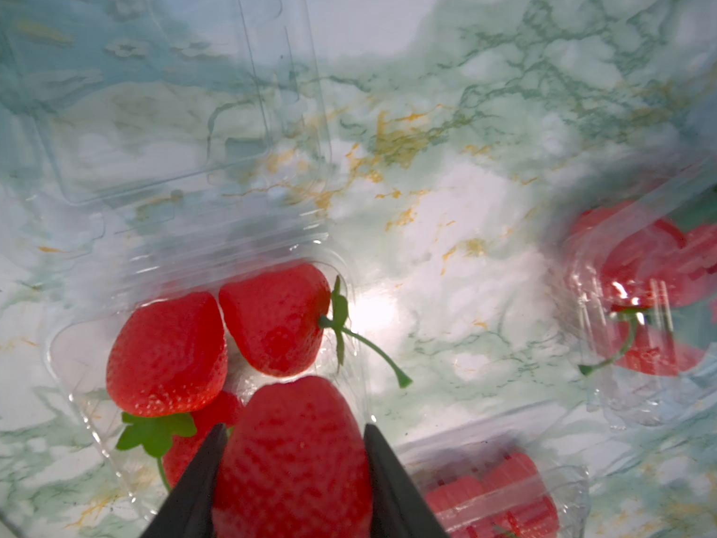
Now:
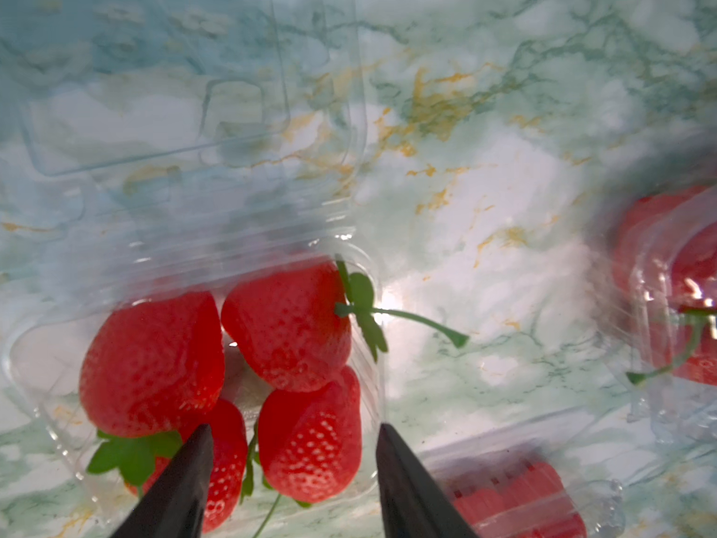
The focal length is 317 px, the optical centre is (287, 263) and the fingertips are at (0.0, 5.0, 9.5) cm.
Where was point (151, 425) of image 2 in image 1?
[167, 406]
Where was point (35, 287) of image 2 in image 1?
[60, 297]
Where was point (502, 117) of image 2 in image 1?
[456, 147]
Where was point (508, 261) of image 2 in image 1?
[471, 269]
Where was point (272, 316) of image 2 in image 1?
[262, 311]
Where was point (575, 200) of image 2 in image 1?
[527, 214]
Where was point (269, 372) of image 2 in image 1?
[261, 360]
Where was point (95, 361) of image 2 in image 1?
[119, 355]
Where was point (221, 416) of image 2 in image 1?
[221, 405]
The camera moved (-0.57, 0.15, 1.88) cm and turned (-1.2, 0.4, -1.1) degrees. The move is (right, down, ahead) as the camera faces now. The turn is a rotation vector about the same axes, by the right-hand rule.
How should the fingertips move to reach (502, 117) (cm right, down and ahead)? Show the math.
In image 1: (456, 147)
Lens distortion: small
Without the rotation = (456, 147) rotated by (1.2, -0.4, 1.1) degrees = (457, 143)
Shift in x = 457 - 502 = -45 px
Pixels from centre = 457 - 287 = 170 px
Depth = (focal length · move right - pixels from centre · move ahead) / shift = (317 · (-0.57) - 170 · 1.88) / (-45) = (-180.69 - 319.6) / (-45) = -500.29 / (-45) = 11.1 cm
Right of the camera ≈ 7.5 cm
Down from the camera ≈ -4.8 cm
From the fingertips = (right, down, depth) - fingertips = (7.5, -4.8, 11.1) - (0.0, 5.0, 9.5) = (7.5, -9.8, 1.6) cm
Between the fingers? no
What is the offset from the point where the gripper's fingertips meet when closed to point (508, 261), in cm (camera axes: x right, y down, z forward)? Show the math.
In image 1: (471, 269)
Lens distortion: small
Without the rotation = (471, 269) rotated by (1.2, -0.4, 1.1) degrees = (468, 266)
Shift in x = 468 - 508 = -40 px
Pixels from centre = 468 - 287 = 181 px
Depth = (focal length · move right - pixels from centre · move ahead) / shift = (317 · (-0.57) - 181 · 1.88) / (-40) = (-180.69 - 340.28) / (-40) = -520.97 / (-40) = 13.0 cm
Right of the camera = (x - centre x) · depth / focal length = (508 - 287) · 13.0 / 317 = 9.1 cm
Down from the camera = (y - centre y) · depth / focal length = (261 - 263) · 13.0 / 317 = -0.1 cm
From the fingertips = (right, down, depth) - fingertips = (9.1, -0.1, 13.0) - (0.0, 5.0, 9.5) = (9.1, -5.1, 3.5) cm
Between the fingers? no
